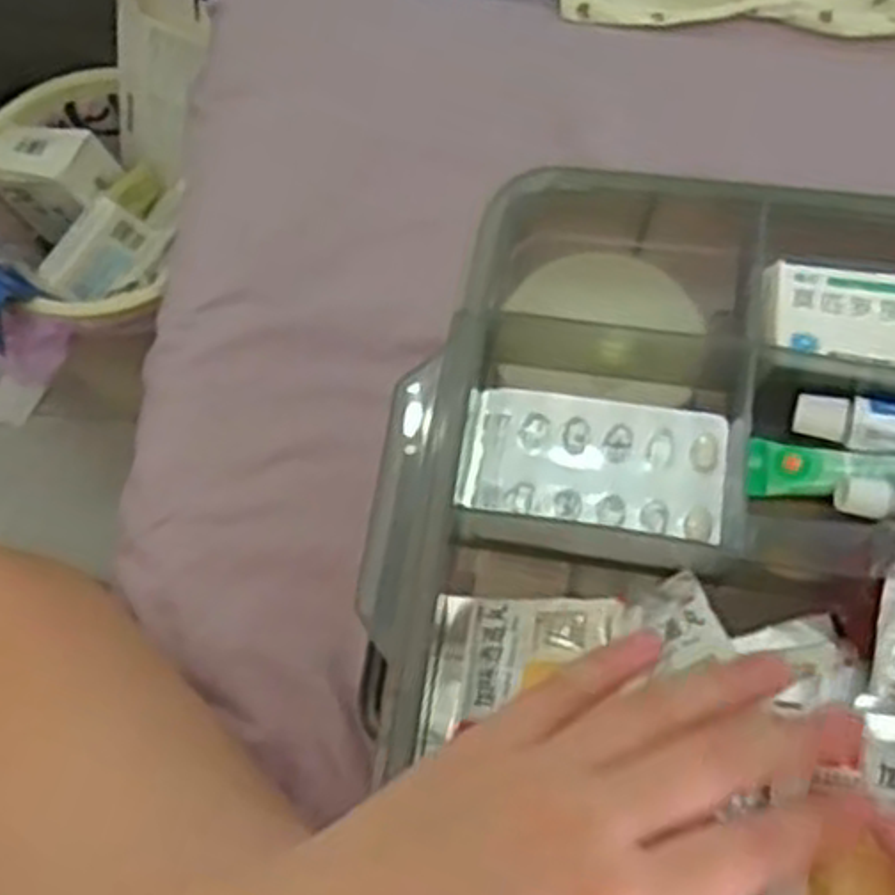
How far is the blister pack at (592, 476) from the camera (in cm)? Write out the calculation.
Edges: (465, 443), (726, 481)
True span ≈ 9.2 cm
Span in pixels = √((726 − 465)² + (481 − 443)²) = 264 px
Focal length ≈ 1180 px
Distance from the camera = focal length × true span / span in pixels = 1180 × 9.2 / 264 = 41.1 cm
